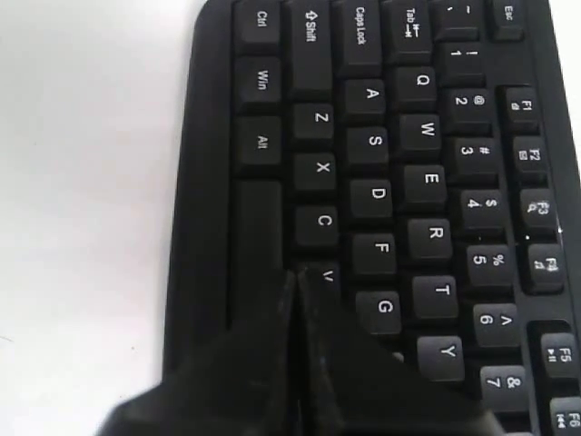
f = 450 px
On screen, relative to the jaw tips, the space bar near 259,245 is higher.
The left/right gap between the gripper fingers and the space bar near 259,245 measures 0.4 inches to the left.
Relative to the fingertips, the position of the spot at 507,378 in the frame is lower.
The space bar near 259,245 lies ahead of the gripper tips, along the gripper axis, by 1.3 inches.
